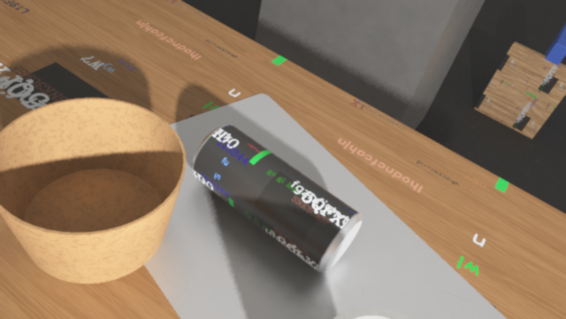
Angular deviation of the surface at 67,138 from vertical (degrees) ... 9°
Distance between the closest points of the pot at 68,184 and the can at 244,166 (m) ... 0.023 m
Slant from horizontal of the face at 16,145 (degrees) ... 81°
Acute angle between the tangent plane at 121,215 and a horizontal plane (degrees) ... 0°
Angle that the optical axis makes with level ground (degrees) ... 44°
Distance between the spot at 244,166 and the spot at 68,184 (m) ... 0.137 m
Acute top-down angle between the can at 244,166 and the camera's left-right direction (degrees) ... 38°
